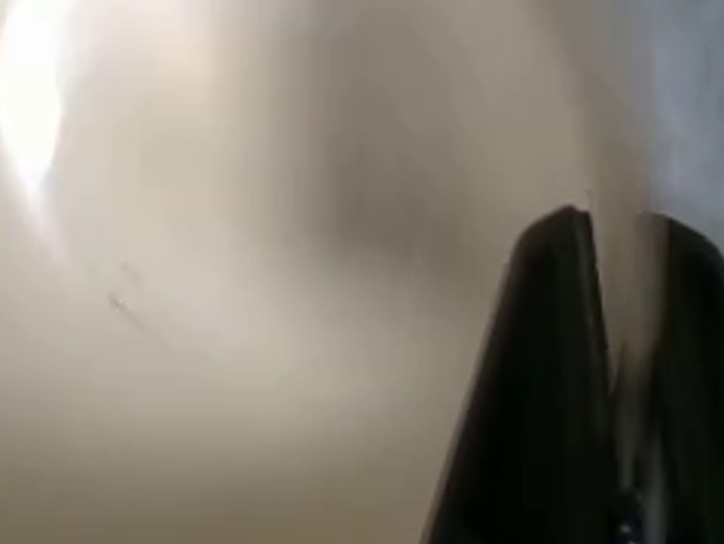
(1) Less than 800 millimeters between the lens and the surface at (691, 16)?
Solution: Yes
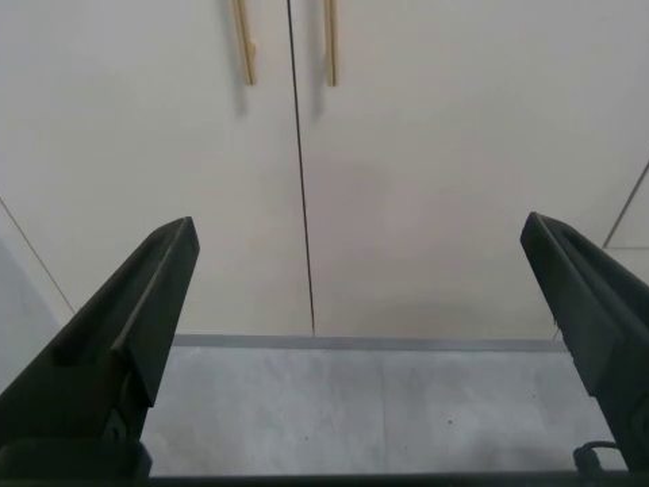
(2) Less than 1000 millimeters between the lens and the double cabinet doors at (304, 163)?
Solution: Yes
